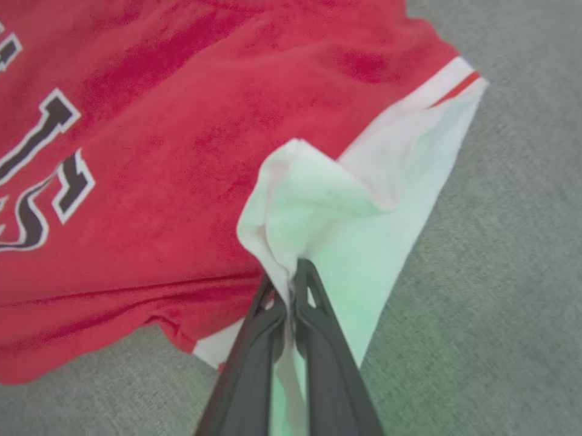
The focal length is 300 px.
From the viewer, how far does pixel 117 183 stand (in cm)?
10.7

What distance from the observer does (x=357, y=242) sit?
11.0 cm

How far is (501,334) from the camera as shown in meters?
0.128

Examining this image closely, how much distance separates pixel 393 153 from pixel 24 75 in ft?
0.486

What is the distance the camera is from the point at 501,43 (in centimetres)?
15.0

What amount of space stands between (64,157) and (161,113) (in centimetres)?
4.1

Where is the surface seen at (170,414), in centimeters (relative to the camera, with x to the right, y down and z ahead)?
(-4.8, 7.7, 11.6)

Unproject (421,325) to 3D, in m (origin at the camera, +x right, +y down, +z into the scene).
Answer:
(0.053, 0.044, 0.124)

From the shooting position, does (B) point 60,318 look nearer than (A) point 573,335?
Yes

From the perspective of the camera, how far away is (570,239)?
13.9 centimetres

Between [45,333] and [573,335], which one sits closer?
[45,333]

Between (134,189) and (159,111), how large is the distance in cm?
3.1

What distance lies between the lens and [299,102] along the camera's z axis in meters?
0.116

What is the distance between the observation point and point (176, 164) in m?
0.110

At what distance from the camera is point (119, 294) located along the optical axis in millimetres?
105

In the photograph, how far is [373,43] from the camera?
0.125 m

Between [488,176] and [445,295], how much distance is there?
57 millimetres

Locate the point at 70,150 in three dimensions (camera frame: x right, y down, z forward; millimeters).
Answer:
(-85, -26, 112)

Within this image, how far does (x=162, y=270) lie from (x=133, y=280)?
1.0 centimetres

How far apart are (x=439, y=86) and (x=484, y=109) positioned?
34mm
